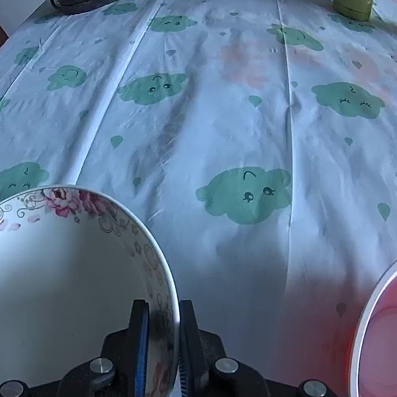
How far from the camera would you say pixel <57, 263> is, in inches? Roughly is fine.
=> Roughly 6 inches from the viewpoint.
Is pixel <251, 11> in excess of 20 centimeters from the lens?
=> Yes
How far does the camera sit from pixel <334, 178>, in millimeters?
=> Somewhere near 199 millimeters.
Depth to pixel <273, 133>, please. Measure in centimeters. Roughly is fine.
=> 22 centimeters or so.
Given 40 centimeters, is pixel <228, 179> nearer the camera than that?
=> Yes
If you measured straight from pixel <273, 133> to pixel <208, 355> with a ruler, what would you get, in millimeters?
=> Straight line: 183 millimeters.
